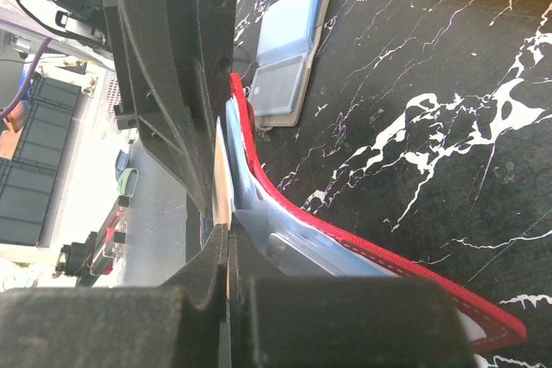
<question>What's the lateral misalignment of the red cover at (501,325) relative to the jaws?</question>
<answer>12.3 cm right.</answer>
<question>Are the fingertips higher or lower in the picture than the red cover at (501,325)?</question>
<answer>Higher.</answer>
